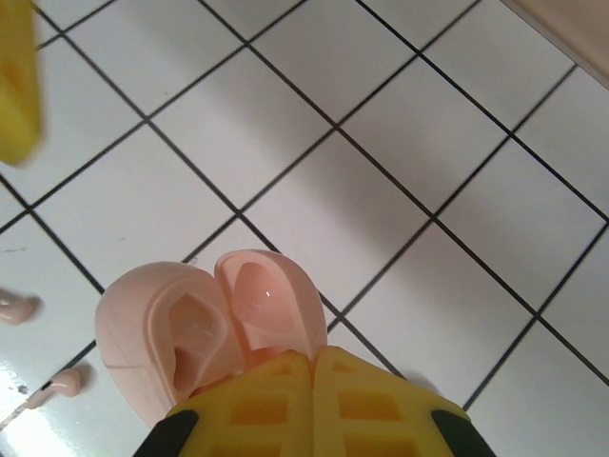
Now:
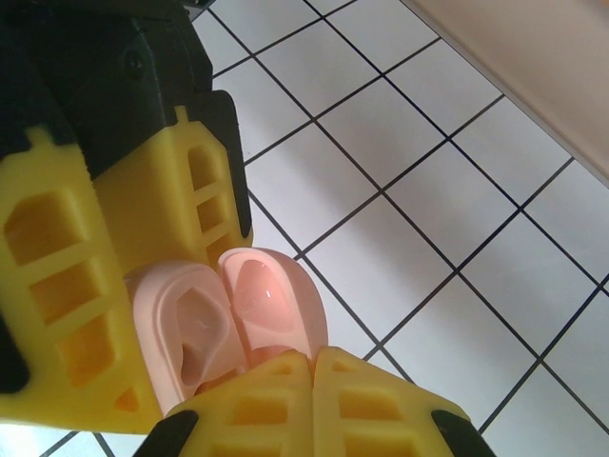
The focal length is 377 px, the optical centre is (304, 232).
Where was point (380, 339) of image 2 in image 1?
[340, 309]
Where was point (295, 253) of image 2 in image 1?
[231, 213]
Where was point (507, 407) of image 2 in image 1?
[498, 375]
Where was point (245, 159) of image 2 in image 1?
[162, 102]
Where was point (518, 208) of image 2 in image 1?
[508, 133]
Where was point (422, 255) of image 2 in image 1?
[390, 202]
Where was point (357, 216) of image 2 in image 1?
[306, 161]
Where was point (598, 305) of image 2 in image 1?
[603, 246]
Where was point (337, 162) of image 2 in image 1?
[279, 95]
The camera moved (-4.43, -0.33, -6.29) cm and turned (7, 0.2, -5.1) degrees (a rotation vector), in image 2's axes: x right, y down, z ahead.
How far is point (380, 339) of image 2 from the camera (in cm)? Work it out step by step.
Same point in image 1: (340, 309)
Lens distortion: small
Without the rotation = (340, 309) rotated by (-7, -0.2, 5.1) degrees = (331, 361)
Disparity in x = 331 - 380 = -49 px
Pixels from centre = 331 - 304 = 27 px
Depth = (focal length × move right - pixels from centre × move ahead) / disparity = (377 × (-4.43) - 27 × (-6.29)) / (-49) = (-1670.11 - (-169.83)) / (-49) = -1500.28 / (-49) = 30.6 cm
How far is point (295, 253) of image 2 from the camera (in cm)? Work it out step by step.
Same point in image 1: (231, 213)
Lens distortion: small
Without the rotation = (231, 213) rotated by (-7, -0.2, 5.1) degrees = (230, 253)
Disparity in x = 230 - 295 = -65 px
Pixels from centre = 230 - 304 = -74 px
Depth = (focal length × move right - pixels from centre × move ahead) / disparity = (377 × (-4.43) - (-74) × (-6.29)) / (-65) = (-1670.11 - 465.46) / (-65) = -2135.57 / (-65) = 32.9 cm
